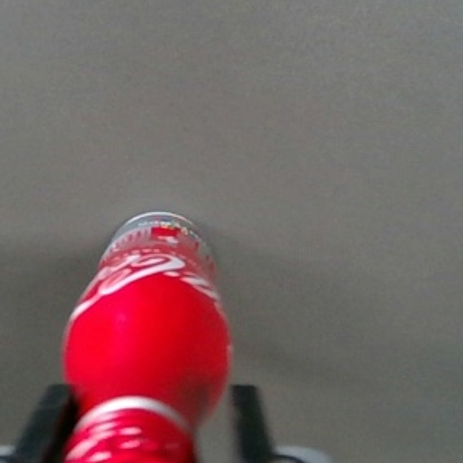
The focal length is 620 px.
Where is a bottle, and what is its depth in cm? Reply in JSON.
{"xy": [147, 349], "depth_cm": 15.2}
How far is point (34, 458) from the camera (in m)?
0.123
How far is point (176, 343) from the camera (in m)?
0.156
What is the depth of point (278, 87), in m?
0.281
